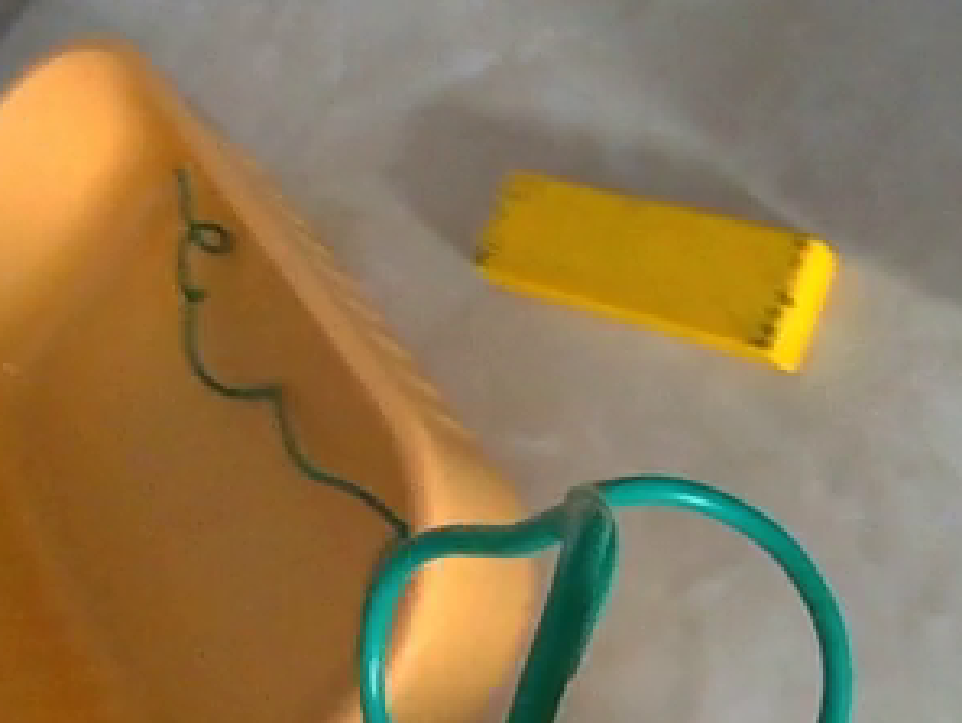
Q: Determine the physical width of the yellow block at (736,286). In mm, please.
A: ~30 millimetres
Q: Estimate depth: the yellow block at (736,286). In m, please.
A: ~0.294 metres
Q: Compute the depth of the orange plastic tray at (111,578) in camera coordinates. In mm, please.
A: ~397 millimetres
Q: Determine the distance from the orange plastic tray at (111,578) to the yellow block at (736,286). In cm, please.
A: ~21.9 centimetres
